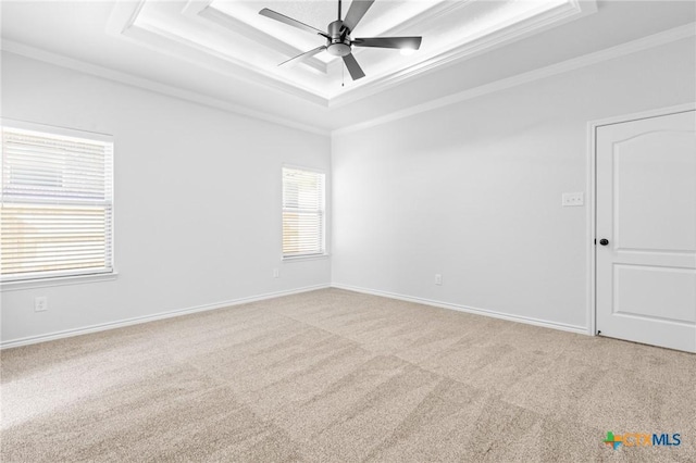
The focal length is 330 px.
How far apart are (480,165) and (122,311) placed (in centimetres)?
444

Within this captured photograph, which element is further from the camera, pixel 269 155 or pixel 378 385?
pixel 269 155

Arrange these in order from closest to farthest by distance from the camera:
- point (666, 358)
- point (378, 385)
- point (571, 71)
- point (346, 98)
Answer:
point (378, 385)
point (666, 358)
point (571, 71)
point (346, 98)

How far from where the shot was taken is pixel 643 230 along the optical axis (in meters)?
3.02

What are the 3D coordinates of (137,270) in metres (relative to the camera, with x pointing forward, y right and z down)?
(3.68, -2.36, 0.43)

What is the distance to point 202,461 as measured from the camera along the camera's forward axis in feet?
5.08

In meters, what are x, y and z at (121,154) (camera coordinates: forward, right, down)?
(3.56, -2.46, -0.83)

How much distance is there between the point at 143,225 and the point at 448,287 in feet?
12.4

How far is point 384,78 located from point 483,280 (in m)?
2.72

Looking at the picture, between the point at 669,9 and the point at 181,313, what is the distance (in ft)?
18.1

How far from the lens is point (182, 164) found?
4.03 meters

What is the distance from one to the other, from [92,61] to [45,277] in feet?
7.16

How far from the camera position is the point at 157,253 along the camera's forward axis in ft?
12.6

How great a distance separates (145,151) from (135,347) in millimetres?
2128

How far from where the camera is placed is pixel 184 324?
12.1 ft

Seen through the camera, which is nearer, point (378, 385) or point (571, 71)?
point (378, 385)

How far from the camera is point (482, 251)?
402 cm

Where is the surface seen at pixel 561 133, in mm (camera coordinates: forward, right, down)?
(3426, 2231, -1027)

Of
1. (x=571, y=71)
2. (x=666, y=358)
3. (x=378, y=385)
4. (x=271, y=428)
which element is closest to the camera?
(x=271, y=428)

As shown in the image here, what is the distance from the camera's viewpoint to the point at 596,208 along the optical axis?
10.6 ft

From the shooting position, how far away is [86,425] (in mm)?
1836

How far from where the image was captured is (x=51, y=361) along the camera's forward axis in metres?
2.70

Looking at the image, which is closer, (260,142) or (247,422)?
(247,422)
